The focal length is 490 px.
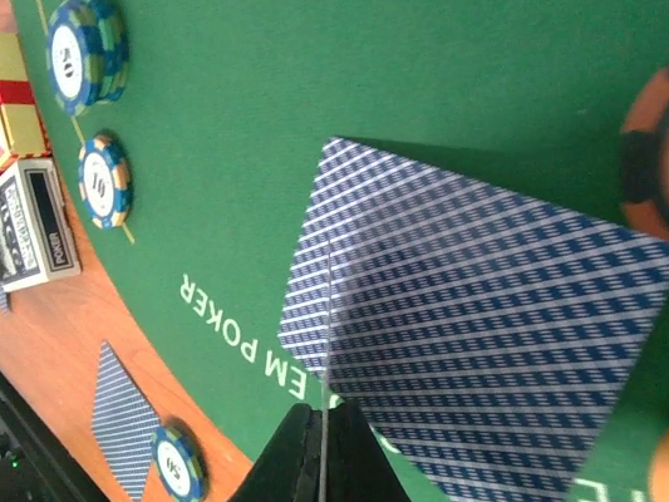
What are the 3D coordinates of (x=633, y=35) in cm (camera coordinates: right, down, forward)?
(5.0, -3.6, 8.3)

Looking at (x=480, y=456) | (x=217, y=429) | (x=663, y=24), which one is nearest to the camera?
(x=663, y=24)

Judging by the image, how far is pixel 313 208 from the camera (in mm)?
138

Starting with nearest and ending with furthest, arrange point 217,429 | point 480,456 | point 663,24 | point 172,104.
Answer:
1. point 663,24
2. point 480,456
3. point 172,104
4. point 217,429

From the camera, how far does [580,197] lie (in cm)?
9.3

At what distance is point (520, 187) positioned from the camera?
10.1 centimetres

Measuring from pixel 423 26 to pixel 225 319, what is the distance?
11.9 centimetres

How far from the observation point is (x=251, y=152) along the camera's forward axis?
0.499 feet

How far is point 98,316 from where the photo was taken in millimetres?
263

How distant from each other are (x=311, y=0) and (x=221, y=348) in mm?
123

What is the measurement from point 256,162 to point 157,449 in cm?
15.9

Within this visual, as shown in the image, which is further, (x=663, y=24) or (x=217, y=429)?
(x=217, y=429)

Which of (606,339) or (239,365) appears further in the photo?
(239,365)

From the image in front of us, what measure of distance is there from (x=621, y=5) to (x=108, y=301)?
24.5cm

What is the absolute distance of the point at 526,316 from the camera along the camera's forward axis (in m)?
0.101

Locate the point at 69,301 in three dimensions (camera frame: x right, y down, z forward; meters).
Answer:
(-0.158, 0.030, 0.287)

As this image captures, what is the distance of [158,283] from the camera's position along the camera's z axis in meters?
0.207

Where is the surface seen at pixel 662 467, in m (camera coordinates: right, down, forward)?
(0.059, 0.039, 0.089)

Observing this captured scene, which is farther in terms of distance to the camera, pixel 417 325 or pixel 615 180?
pixel 417 325

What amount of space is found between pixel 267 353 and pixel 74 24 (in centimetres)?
13.9

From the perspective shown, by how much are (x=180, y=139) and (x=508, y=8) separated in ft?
0.395

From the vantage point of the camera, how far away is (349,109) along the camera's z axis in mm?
125

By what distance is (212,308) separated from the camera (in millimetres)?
184
